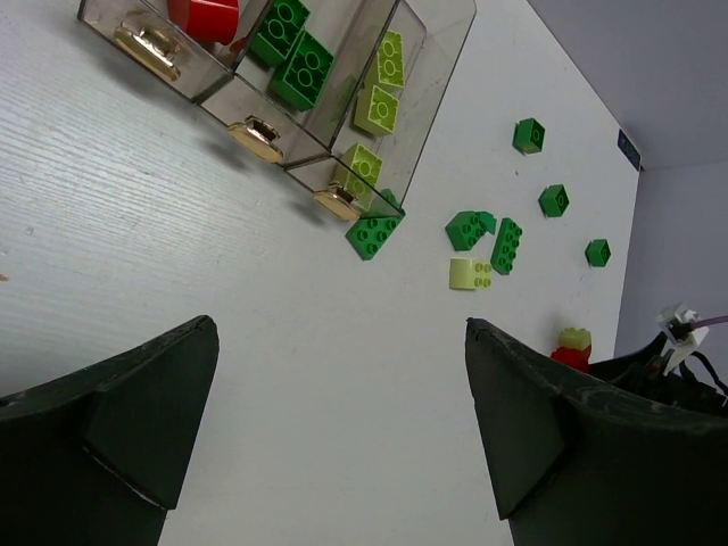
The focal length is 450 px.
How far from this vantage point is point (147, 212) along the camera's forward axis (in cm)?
29.3

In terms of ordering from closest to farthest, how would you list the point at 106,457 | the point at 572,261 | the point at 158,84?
the point at 106,457
the point at 158,84
the point at 572,261

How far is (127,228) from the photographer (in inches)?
11.25

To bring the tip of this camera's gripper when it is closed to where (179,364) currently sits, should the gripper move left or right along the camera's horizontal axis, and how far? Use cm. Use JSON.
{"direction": "left", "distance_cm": 4.2}

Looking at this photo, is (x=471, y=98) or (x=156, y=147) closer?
(x=156, y=147)

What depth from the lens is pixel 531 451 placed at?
3.61 inches

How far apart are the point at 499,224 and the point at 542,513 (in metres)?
0.492

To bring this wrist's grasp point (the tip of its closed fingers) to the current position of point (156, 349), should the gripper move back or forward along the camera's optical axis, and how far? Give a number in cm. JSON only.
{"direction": "back", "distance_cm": 4.0}

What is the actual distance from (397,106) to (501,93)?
21.1cm

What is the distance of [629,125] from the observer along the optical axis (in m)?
0.760

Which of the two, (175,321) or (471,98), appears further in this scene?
(471,98)

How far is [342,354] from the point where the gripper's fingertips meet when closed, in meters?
0.255

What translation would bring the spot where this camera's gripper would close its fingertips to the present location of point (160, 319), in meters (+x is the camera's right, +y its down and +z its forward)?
(-0.126, 0.011, 0.151)

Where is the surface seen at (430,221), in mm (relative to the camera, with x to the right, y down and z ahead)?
(78, -58, 466)

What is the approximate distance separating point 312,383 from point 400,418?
0.118 meters

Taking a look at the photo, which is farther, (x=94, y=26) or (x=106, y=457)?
(x=94, y=26)

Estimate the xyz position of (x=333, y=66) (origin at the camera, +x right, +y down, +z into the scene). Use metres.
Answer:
(-0.018, -0.178, 0.375)

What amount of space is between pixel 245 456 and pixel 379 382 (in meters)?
0.142

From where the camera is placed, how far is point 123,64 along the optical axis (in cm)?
28.0

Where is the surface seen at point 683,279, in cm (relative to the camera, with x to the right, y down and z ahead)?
(58.0, 0.3, 78.2)

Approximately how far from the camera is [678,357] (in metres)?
0.521

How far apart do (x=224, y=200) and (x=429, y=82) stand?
0.219 m

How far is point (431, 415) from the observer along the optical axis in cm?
47.7

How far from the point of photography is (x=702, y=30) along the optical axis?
0.551m

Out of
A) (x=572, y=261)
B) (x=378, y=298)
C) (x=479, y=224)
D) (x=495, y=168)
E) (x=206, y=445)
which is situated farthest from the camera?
(x=572, y=261)

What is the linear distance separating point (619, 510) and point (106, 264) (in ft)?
0.961

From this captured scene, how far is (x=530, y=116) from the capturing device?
582 mm
